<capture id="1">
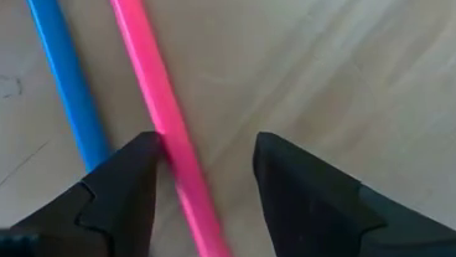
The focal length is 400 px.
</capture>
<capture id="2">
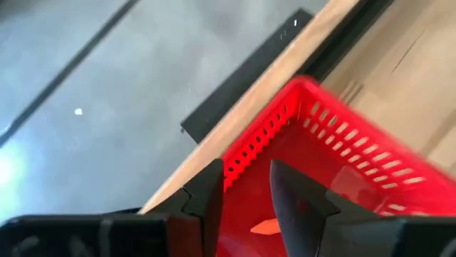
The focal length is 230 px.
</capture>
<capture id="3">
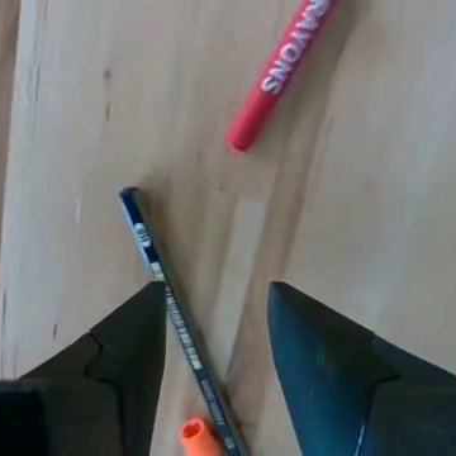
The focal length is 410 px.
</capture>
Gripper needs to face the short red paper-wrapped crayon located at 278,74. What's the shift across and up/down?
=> Shift 17 mm right and 58 mm up.
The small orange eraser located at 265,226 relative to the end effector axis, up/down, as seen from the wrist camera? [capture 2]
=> About 76 mm down.
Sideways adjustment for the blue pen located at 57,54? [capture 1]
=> Roughly 42 mm left.
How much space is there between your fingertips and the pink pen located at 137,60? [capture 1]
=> About 32 mm.
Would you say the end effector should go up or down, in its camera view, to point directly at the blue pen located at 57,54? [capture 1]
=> Up, as the camera sees it.
